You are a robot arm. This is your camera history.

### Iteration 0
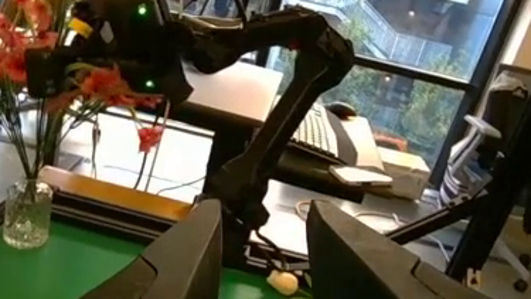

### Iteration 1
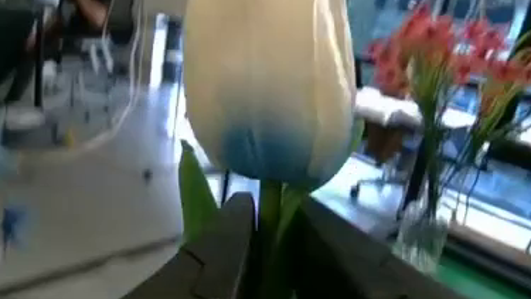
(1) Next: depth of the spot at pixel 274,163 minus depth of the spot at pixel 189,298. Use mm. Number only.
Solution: 28
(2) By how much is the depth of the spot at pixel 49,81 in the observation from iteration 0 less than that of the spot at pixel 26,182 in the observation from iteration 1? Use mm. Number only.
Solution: 2045
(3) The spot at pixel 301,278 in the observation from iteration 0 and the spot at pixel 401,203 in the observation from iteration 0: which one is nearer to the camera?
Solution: spot at pixel 301,278 in the observation from iteration 0
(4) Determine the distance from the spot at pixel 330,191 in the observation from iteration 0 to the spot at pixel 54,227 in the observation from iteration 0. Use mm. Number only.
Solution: 603
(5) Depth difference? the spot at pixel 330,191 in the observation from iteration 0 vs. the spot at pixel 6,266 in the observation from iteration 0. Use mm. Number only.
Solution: 458
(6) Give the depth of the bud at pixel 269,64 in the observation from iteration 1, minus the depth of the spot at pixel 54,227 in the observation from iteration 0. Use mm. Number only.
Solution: -633
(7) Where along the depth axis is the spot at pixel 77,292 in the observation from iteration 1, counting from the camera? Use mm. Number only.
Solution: 1750
